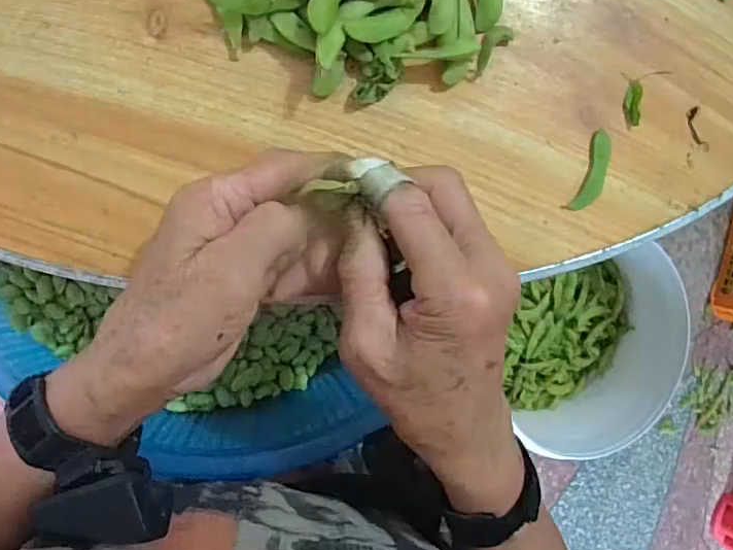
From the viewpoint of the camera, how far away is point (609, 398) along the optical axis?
0.895 metres

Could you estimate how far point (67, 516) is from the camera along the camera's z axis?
0.829 feet

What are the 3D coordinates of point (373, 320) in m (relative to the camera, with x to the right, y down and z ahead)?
(0.003, 0.018, 0.256)

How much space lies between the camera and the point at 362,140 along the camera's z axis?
0.316m

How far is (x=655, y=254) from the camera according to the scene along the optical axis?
76.8 cm

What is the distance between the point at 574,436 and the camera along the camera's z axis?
0.807m

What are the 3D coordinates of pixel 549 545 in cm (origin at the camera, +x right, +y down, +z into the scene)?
(11.6, 15.7, 34.3)

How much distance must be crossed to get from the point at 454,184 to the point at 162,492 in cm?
18.5

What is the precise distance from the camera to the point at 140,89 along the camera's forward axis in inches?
11.75

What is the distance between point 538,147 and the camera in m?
0.332

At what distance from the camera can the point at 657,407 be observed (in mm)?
801

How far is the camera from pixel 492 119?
327 millimetres

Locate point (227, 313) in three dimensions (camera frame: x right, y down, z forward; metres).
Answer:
(-0.053, 0.015, 0.237)

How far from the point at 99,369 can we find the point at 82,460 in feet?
0.163
